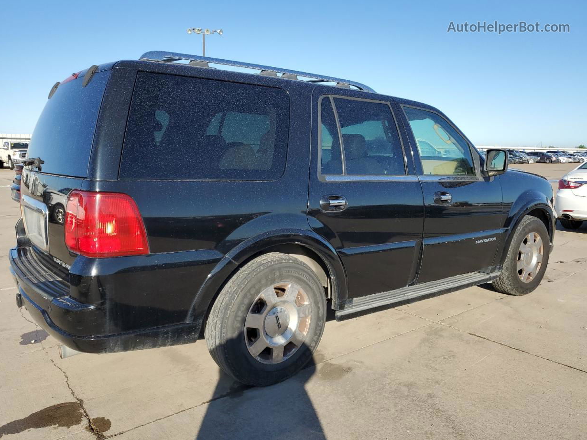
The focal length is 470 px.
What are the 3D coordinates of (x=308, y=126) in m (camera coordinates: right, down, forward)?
(0.10, -0.62, 3.10)

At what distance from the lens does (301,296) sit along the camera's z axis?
3.01m

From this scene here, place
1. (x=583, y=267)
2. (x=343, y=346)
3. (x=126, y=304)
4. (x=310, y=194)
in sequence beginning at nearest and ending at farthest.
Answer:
(x=126, y=304), (x=310, y=194), (x=343, y=346), (x=583, y=267)

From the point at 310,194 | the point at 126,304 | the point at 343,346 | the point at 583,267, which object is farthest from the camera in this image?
the point at 583,267

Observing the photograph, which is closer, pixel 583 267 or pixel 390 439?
pixel 390 439

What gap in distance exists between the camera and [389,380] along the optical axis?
3.02 meters

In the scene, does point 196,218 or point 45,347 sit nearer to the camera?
point 196,218

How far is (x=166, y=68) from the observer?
8.35 ft

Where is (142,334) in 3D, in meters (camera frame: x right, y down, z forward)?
(-0.79, 0.60, 2.46)

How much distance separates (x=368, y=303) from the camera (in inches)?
132

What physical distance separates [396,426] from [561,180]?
293 inches

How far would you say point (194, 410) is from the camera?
2.66 meters

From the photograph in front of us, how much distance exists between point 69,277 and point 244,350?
1028 mm

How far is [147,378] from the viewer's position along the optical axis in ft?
10.0

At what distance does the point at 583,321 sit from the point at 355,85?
2.88m

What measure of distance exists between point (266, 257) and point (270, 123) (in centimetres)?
85

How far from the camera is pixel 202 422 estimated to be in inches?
100

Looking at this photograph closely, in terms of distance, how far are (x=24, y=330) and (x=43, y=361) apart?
67 cm

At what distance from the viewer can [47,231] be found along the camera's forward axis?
273 centimetres

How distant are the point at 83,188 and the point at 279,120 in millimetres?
1256

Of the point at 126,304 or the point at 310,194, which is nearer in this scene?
the point at 126,304

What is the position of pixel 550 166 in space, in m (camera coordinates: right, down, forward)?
(26.18, -5.46, 47.66)

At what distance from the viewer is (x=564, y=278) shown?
5558 mm
